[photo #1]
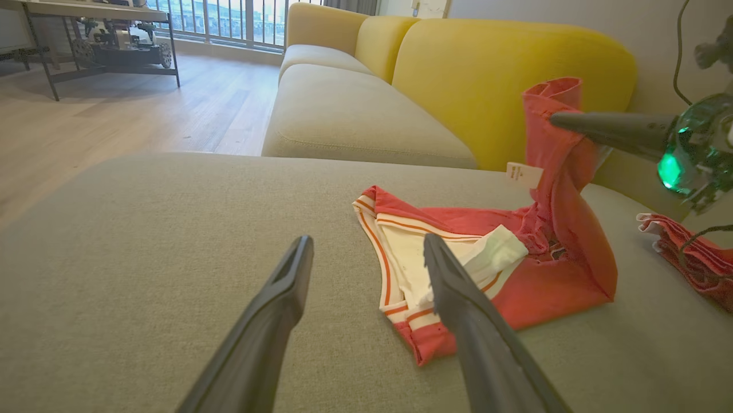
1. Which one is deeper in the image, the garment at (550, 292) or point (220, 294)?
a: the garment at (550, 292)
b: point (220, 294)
a
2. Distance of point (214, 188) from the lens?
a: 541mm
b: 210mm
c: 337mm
c
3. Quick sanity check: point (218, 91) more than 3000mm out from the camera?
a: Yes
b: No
b
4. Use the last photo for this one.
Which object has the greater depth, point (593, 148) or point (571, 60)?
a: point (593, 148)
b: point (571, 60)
b
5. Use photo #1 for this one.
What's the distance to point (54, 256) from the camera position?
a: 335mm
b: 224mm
b
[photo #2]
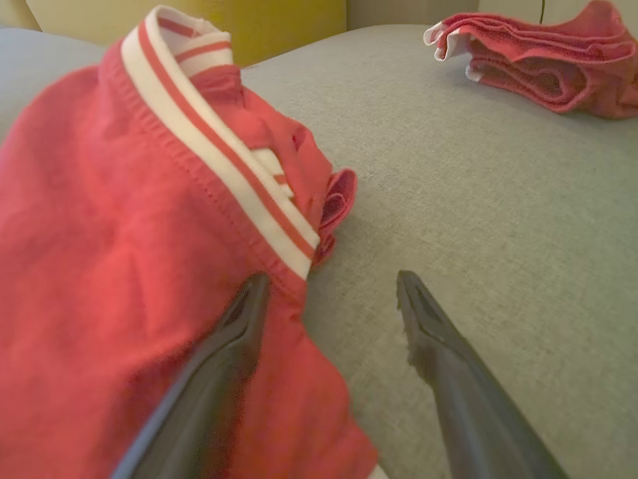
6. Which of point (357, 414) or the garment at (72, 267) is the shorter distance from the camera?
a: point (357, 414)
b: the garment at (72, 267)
b
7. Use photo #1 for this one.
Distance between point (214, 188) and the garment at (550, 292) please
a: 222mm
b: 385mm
b
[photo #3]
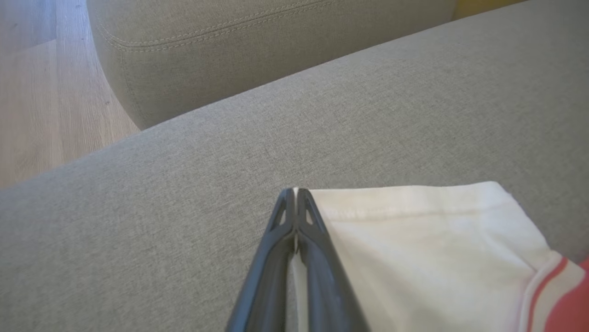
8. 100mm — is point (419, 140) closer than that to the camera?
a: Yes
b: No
b
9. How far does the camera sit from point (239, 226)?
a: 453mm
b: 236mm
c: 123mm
c
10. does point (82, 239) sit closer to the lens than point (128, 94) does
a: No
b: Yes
b
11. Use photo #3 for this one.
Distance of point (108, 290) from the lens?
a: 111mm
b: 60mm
a
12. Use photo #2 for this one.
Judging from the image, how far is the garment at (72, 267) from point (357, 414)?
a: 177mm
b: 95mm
b
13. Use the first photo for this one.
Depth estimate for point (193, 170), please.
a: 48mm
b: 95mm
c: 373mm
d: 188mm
c
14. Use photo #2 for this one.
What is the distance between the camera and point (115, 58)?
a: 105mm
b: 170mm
a
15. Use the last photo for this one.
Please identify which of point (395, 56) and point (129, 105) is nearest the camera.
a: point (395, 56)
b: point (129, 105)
a
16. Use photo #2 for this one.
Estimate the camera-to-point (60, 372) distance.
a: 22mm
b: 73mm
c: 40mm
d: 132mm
b
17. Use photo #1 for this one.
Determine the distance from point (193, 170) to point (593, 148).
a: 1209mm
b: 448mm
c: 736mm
b
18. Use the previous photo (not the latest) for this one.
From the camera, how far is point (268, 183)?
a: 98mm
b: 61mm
a
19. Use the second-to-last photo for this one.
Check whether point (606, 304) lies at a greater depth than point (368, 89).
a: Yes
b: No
b
